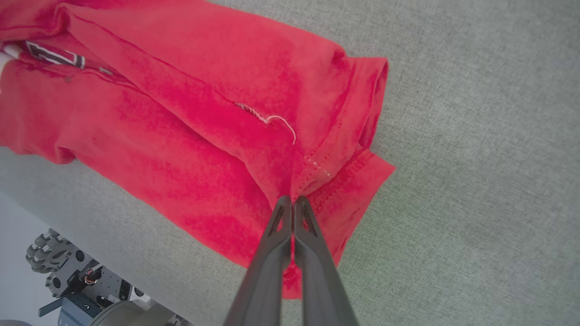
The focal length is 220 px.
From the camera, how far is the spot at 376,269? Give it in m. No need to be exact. ~0.14 meters
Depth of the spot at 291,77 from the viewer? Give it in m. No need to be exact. ~0.12 meters
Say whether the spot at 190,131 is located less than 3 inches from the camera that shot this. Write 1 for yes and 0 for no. 0
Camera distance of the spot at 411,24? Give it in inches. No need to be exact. ~5 inches
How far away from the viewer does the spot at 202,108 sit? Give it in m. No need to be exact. ~0.13 meters
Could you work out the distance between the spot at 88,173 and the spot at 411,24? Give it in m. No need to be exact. ~0.26 meters
